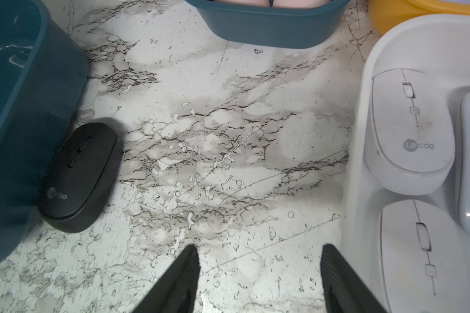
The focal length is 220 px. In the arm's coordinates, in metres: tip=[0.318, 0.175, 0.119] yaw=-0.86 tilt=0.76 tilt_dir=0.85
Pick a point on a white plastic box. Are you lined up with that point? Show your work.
White plastic box: pixel (451, 36)
Where the gripper would land if it went straight down: (279, 233)
Error right in the picture ≈ 0.128 m
Error up in the picture ≈ 0.130 m
Picture right, in the arm's axes = (cos(yaw), sin(yaw)) = (cos(-0.86), sin(-0.86)) = (0.652, -0.758)
Picture up, in the arm's axes = (-sin(yaw), cos(yaw)) = (0.758, 0.652)
Move = error right × picture right + error up × picture up = 0.128 × (0.652, -0.758) + 0.130 × (0.758, 0.652) = (0.182, -0.012) m
Target = tip + move = (0.318, 0.175) + (0.182, -0.012) = (0.500, 0.163) m
Distance to move = √(0.182² + (-0.012)²) = 0.182 m
Lined up (within 0.02 m)? 0.182 ≥ 0.02, so no
